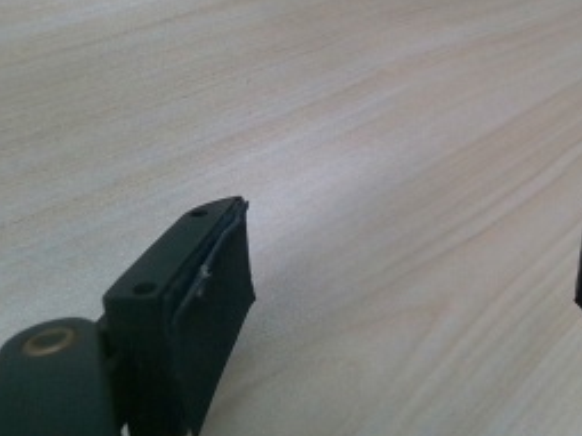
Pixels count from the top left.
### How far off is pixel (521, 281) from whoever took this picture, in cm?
~15.1 cm

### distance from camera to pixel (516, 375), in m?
~0.139 m

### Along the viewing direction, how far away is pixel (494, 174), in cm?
~16.5 cm

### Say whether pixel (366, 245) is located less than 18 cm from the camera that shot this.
yes

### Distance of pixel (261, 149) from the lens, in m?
~0.152 m

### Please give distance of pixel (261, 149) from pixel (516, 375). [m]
~0.101 m

